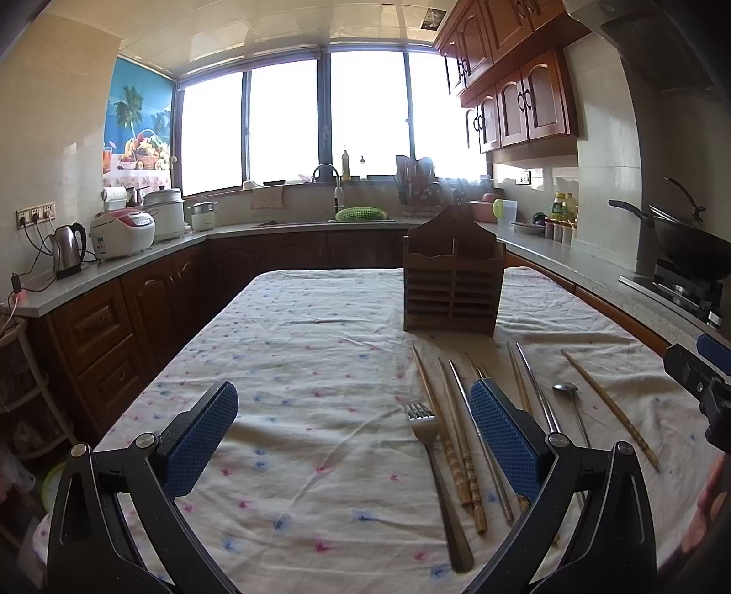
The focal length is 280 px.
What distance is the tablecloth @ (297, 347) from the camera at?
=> Depth: 14.6 inches.
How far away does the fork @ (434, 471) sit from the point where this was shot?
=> It's roughly 7.2 inches from the lens.
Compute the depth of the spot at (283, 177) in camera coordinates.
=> The camera is 79.1 inches from the spot at (283, 177).
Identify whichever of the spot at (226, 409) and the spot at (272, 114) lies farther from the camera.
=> It would be the spot at (272, 114).
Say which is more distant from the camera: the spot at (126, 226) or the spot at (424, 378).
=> The spot at (126, 226) is further.
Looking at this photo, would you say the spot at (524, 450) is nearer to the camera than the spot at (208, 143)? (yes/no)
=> yes
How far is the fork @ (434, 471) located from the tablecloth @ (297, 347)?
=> Close to 9.5 inches.
